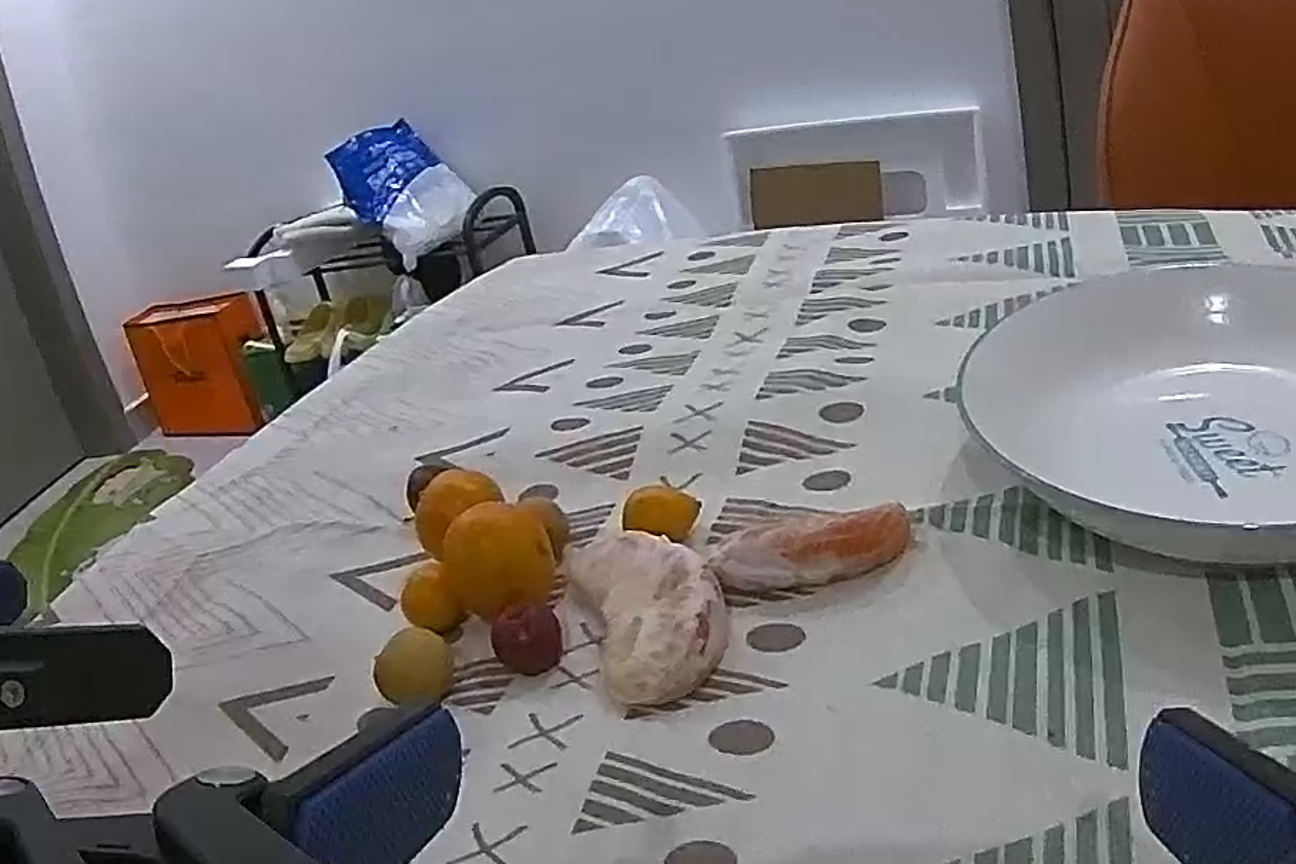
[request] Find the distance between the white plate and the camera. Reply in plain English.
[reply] Depth: 39.9 cm.
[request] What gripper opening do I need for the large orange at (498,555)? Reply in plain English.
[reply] 3.8 cm
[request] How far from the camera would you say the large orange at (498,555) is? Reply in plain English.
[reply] 35.2 cm, roughly.
